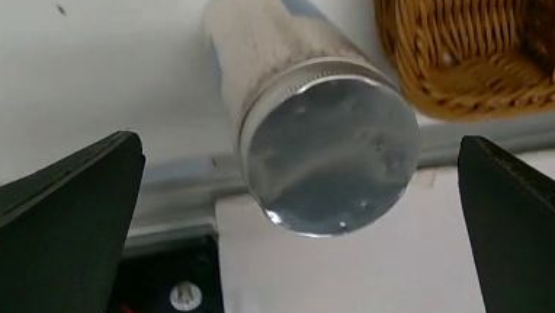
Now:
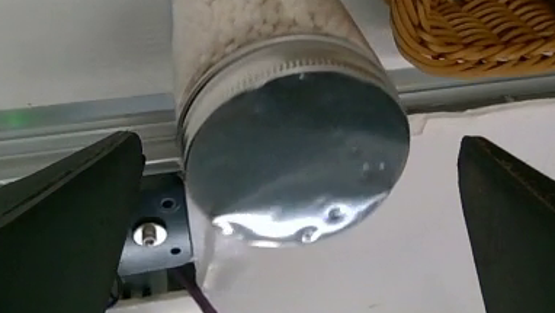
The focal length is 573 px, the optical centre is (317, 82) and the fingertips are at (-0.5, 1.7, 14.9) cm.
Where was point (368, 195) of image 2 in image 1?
[388, 188]
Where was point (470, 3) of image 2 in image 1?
[463, 63]
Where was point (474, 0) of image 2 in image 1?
[466, 61]
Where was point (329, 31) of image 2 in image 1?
[349, 57]
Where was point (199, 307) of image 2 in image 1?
out of view
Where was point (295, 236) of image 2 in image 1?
[330, 228]
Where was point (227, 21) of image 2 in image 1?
[269, 56]
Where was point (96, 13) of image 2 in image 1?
[144, 88]
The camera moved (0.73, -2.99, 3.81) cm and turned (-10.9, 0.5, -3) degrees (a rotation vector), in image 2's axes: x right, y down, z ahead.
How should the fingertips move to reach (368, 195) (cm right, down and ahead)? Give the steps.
Same point in image 1: (388, 188)
Lens distortion: small
Corrected for the turn = (388, 188) rotated by (10.9, -0.5, 3) degrees = (379, 81)
Disparity in y = 81 - 195 = -114 px
Pixels from centre = 81 - 82 = -1 px
Depth = (focal length * move down - pixels from centre * move ahead) / disparity = (573 * (-2.99) - (-1) * 3.81) / (-114) = (-1713.27 - (-3.81)) / (-114) = -1709.46 / (-114) = 15.0 cm
Right of the camera = (x - centre x) * depth / focal length = (368 - 317) * 15.0 / 573 = 1.3 cm
Down from the camera = (y - centre y) * depth / focal length = (195 - 82) * 15.0 / 573 = 3.0 cm
From the fingertips = (right, down, depth) - fingertips = (1.3, 3.0, 15.0) - (-0.5, 1.7, 14.9) = (1.8, 1.3, 0.1) cm
Between the fingers? yes
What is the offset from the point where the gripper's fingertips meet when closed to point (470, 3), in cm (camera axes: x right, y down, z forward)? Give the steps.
Same point in image 1: (463, 63)
Lens distortion: small
Corrected for the turn = (463, 63) rotated by (10.9, -0.5, 3) degrees = (465, -40)
Disparity in y = -40 - 3 = -43 px
Pixels from centre = -40 - 82 = -122 px
Depth = (focal length * move down - pixels from centre * move ahead) / disparity = (573 * (-2.99) - (-122) * 3.81) / (-43) = (-1713.27 - (-464.82)) / (-43) = -1248.45 / (-43) = 29.0 cm
Right of the camera = (x - centre x) * depth / focal length = (470 - 317) * 29.0 / 573 = 7.7 cm
Down from the camera = (y - centre y) * depth / focal length = (3 - 82) * 29.0 / 573 = -4.0 cm
From the fingertips = (right, down, depth) - fingertips = (7.7, -4.0, 29.0) - (-0.5, 1.7, 14.9) = (8.2, -5.7, 14.1) cm
Between the fingers? no
